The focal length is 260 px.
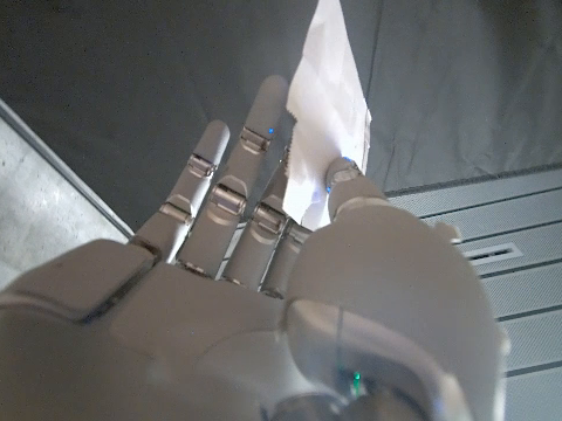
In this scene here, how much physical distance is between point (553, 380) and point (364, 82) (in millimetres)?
1742

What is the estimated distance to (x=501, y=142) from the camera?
2.662 ft

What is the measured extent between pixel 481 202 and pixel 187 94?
1.959m

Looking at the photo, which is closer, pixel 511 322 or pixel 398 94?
pixel 398 94

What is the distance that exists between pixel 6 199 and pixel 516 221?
246.2 centimetres

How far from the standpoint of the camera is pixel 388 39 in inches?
21.46

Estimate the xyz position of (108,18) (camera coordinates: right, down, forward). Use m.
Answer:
(-0.291, -0.299, 0.420)

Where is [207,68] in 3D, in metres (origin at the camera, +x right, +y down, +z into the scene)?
(-0.146, -0.258, 0.509)

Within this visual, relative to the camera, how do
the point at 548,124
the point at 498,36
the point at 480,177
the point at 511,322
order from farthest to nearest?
the point at 511,322, the point at 480,177, the point at 548,124, the point at 498,36

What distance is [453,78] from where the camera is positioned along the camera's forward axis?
2.098 feet

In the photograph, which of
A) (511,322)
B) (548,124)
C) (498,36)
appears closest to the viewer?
(498,36)

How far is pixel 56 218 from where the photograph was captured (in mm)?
673

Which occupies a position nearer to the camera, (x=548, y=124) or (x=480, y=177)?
(x=548, y=124)

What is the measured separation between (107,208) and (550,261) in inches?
91.46

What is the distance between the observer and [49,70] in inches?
17.97

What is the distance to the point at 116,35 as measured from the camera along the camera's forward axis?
0.440 meters

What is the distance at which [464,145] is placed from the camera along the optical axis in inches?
31.26

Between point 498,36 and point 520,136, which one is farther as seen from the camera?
point 520,136

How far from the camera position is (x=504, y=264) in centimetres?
164.6

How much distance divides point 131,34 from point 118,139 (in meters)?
0.230

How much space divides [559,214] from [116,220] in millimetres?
2553

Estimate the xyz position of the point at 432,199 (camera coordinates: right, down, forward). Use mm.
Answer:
(944, -61, 1754)

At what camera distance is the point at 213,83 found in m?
0.533
